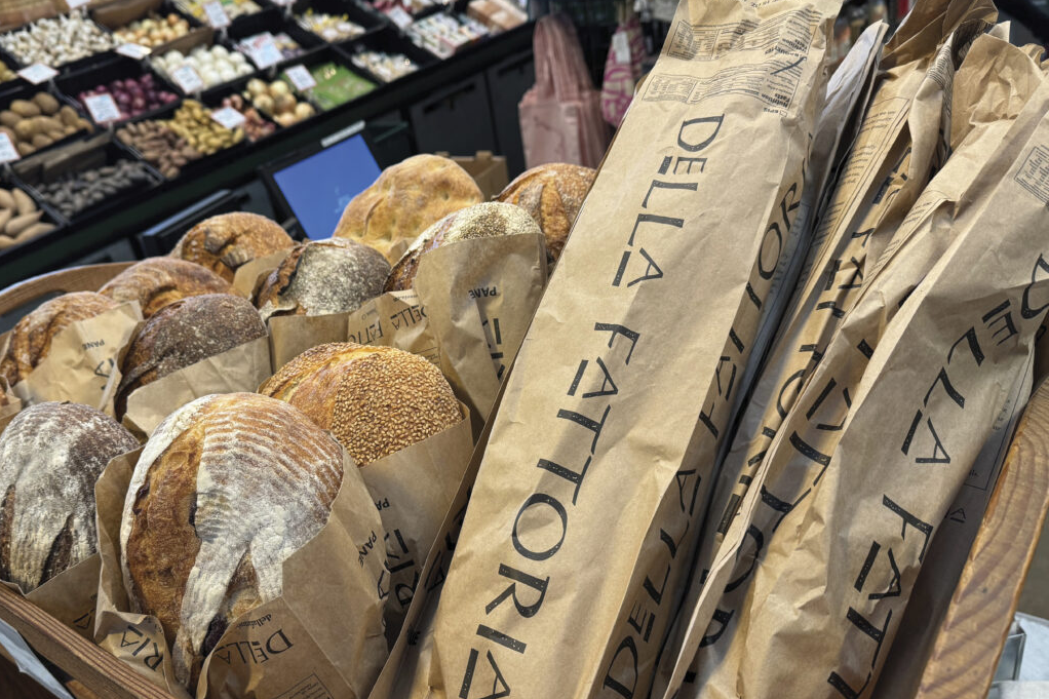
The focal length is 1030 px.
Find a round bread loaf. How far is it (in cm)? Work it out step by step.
Location: (222, 513)
Endpoints: (175, 671), (280, 402)
Apparent size = √((280 - 175)² + (671 - 402)²) = 289 px
Physical size ≈ 20.1 cm
Distance from the camera = focal length · physical size / apparent size = 1030 · 20.1 / 289 = 71.6 cm
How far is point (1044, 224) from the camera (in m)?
0.568
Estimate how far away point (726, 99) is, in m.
0.650
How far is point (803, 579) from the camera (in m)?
0.558
